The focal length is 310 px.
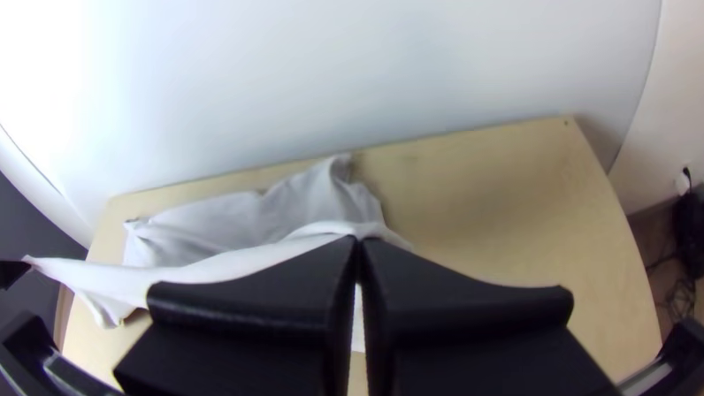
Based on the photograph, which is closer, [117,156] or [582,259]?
[582,259]

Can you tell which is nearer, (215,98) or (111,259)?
(215,98)

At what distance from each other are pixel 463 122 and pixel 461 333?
0.54 metres

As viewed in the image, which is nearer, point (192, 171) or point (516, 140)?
point (516, 140)

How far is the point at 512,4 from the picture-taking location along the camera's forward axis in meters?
0.33

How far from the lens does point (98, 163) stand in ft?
2.03

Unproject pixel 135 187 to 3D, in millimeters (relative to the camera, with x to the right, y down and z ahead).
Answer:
(-606, -10, 697)

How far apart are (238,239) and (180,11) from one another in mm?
388

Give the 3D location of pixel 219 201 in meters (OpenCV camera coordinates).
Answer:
(-0.261, 0.013, 0.563)

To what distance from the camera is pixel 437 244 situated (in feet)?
1.28

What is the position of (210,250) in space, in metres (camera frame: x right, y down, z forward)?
(-0.253, 0.100, 0.499)

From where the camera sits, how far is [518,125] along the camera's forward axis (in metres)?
0.45

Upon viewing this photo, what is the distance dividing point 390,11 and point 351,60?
0.10m

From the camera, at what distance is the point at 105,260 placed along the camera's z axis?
0.58 meters

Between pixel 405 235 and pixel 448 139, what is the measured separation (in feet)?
0.62

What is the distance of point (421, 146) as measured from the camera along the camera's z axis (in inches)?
19.57

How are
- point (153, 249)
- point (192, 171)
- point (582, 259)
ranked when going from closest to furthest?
point (582, 259)
point (153, 249)
point (192, 171)

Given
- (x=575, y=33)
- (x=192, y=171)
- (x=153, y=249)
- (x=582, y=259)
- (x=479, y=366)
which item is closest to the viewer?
(x=479, y=366)

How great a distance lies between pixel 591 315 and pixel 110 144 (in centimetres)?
96.5

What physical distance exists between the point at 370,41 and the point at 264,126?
25.4 cm

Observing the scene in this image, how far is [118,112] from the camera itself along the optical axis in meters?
0.49

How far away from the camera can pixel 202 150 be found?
0.59 meters

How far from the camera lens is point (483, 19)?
14.18 inches
